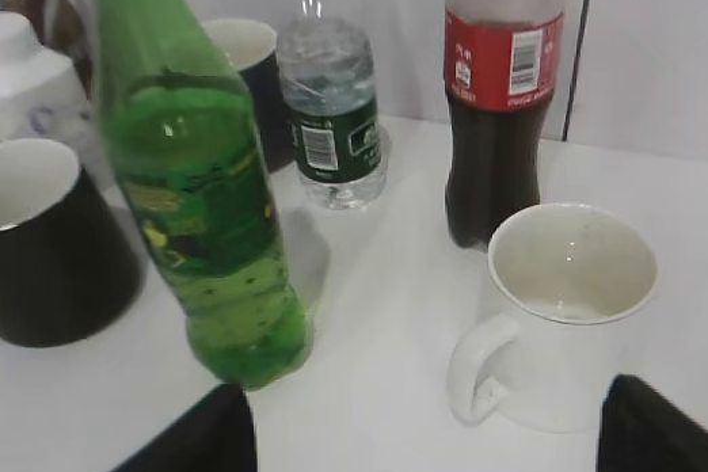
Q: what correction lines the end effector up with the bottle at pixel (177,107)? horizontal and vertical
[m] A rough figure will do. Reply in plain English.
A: Lining up the fingers on the bottle at pixel (177,107) means moving them 0.08 m to the left and 0.04 m up.
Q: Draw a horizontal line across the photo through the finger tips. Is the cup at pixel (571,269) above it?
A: Yes.
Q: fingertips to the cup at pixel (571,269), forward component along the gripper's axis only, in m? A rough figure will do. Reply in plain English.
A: Only counting the approach direction, the cup at pixel (571,269) is forward of the fingertip plane by 0.21 m.
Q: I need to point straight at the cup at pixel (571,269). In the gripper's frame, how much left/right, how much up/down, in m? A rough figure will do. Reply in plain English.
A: The in-plane displacement from the gripper axis to the cup at pixel (571,269) amounts to 0.07 m to the right and 0.05 m down.
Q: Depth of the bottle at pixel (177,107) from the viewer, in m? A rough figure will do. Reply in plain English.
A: The estimated depth of the bottle at pixel (177,107) from the camera is 0.23 m.
